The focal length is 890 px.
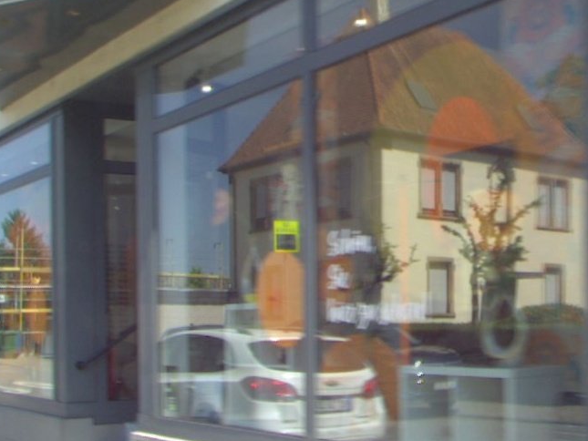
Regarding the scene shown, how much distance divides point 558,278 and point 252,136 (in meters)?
4.94

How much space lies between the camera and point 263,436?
543 cm

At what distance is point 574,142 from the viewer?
4360mm

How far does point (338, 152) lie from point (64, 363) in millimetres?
3260

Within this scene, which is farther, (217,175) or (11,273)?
(11,273)

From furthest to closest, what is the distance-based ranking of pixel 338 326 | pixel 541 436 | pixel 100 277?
pixel 100 277
pixel 338 326
pixel 541 436

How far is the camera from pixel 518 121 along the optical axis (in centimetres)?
470

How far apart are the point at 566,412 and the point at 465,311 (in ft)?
2.33

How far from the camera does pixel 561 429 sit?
158 inches

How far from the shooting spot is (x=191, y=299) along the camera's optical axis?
6.56 meters

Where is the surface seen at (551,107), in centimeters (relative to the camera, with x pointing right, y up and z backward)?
(130, 55, -452)

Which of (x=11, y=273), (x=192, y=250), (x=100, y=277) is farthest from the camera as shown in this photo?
(x=11, y=273)

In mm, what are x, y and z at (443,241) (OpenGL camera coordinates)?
(860, -116, -5090)

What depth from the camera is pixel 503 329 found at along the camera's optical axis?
426cm

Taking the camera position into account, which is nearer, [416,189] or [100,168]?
[416,189]

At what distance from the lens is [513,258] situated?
4200 mm

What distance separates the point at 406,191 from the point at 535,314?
1.23 m

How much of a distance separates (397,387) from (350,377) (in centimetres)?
33

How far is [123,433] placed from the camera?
303 inches

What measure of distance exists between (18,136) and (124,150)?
128cm

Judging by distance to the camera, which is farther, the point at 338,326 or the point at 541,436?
the point at 338,326

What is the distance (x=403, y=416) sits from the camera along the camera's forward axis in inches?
195

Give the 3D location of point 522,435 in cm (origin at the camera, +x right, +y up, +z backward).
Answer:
(103, -92, -387)
